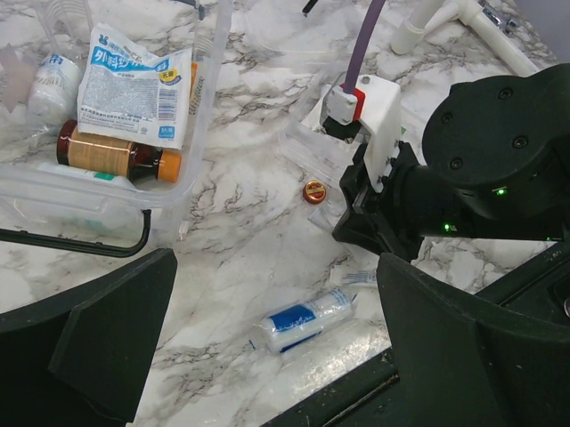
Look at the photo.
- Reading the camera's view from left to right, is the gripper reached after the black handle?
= yes
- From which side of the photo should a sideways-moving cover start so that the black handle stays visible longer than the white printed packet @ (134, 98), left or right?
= right
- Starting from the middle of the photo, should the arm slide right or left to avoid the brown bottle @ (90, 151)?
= right
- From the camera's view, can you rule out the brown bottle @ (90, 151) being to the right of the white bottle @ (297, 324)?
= yes
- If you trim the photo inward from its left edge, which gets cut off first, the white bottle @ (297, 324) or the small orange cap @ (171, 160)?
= the small orange cap
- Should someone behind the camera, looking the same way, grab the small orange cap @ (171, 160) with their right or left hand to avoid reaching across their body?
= left
